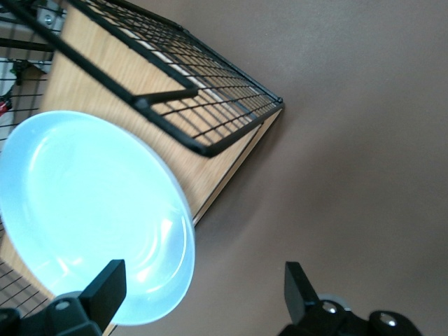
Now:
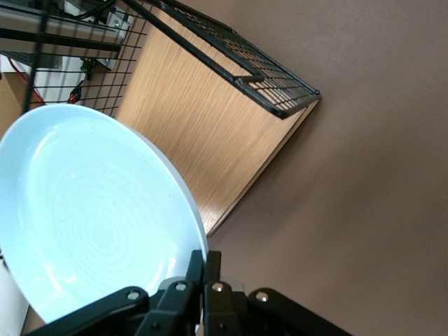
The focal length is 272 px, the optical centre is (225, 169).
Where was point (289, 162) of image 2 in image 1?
[253, 174]
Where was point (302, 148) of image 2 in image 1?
[266, 159]
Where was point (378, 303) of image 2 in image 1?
hidden
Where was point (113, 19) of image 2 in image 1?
[43, 14]
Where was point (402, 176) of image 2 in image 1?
[372, 186]
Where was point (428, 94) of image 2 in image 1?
[395, 99]
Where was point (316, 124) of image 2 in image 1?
[280, 133]
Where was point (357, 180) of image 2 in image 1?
[325, 192]
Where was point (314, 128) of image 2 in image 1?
[278, 137]
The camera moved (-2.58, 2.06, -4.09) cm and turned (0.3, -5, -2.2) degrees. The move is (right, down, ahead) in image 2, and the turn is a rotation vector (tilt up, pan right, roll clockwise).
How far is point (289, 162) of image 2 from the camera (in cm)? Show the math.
Same point in image 1: (253, 174)
Lens distortion: small
With the camera's turn undone = (253, 174) rotated by (-0.3, 5, 2.2) degrees = (277, 177)
Parallax in y = 177 − 162 = 15 px
Pixels from centre = 177 − 169 = 8 px
Depth = (focal length × move down − pixels from centre × move ahead) ÷ parallax = (272 × 2.06 − 8 × (-4.09)) ÷ 15 = (560.32 − (-32.72)) ÷ 15 = 593.04 ÷ 15 = 39.5 cm
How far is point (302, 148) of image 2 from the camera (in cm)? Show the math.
Same point in image 1: (266, 159)
Lens distortion: small
With the camera's turn undone = (266, 159) rotated by (-0.3, 5, 2.2) degrees = (291, 162)
Parallax in y = 162 − 148 = 14 px
Pixels from centre = 162 − 169 = -7 px
Depth = (focal length × move down − pixels from centre × move ahead) ÷ parallax = (272 × 2.06 − (-7) × (-4.09)) ÷ 14 = (560.32 − 28.63) ÷ 14 = 531.69 ÷ 14 = 38.0 cm
